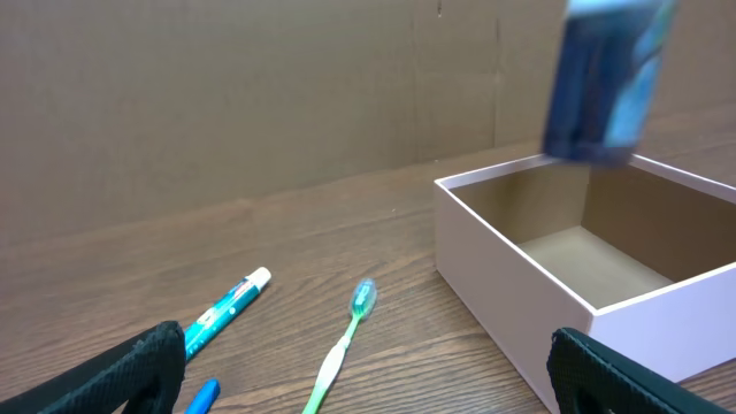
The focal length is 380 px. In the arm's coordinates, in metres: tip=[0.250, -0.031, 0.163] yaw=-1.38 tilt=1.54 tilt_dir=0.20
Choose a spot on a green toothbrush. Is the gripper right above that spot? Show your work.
Green toothbrush: at (366, 292)
Going straight down, the gripper lands: below the image
Offset right in the image ≈ -0.020 m
Offset up in the image ≈ 0.199 m
Image right, in the arm's axes = (cos(yaw), sin(yaw)) = (cos(-1.38), sin(-1.38)) = (0.190, -0.982)
Image up, in the arm's axes = (-sin(yaw), cos(yaw)) = (0.982, 0.190)
Move = offset right × image right + offset up × image up = -0.020 × (0.190, -0.982) + 0.199 × (0.982, 0.190) = (0.192, 0.057) m
Target = tip + move = (0.250, -0.031) + (0.192, 0.057) = (0.442, 0.026) m
Length of the move = √(0.192² + 0.057²) = 0.200 m
Lined up (within 0.02 m)? 0.200 ≥ 0.02, so no
